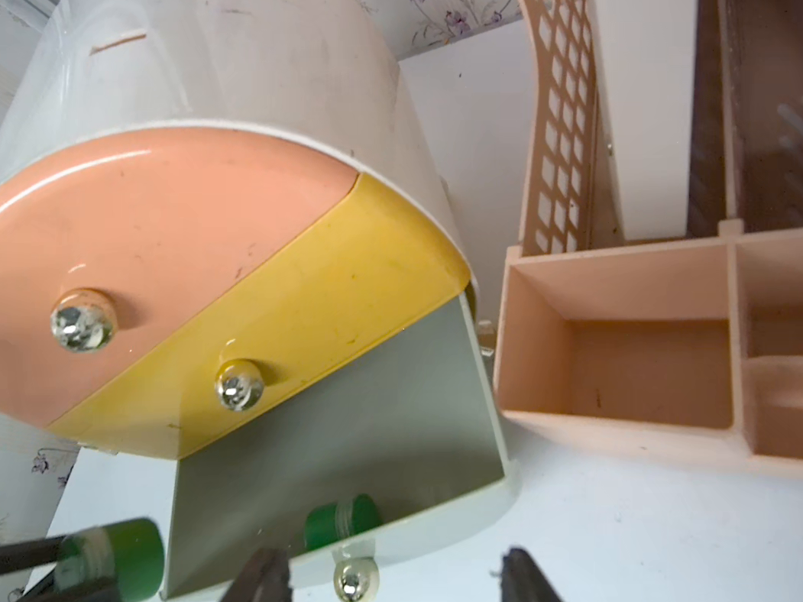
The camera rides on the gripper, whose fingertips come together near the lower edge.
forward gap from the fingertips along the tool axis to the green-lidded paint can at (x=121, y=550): 0.076 meters
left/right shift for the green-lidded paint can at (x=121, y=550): 0.104 meters left
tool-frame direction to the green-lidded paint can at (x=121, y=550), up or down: down
